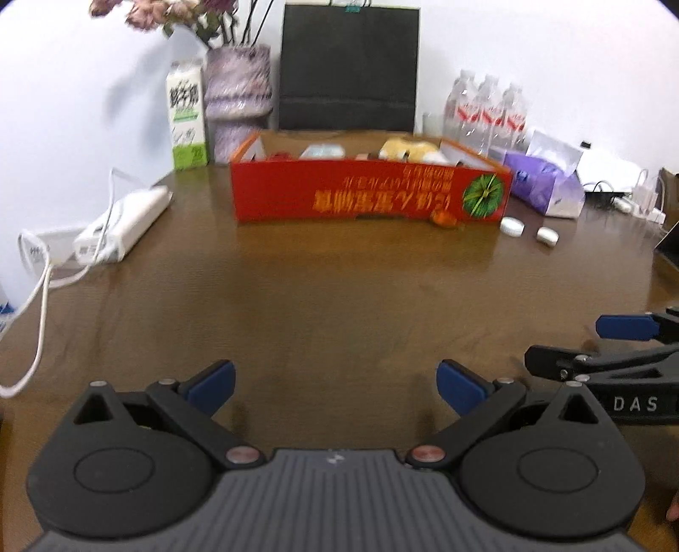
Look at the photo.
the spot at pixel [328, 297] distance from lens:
227 mm
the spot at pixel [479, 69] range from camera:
537 mm
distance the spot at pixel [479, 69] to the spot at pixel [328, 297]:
664 mm
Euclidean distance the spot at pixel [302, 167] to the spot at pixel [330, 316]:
161 mm
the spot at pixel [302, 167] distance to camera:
293 mm
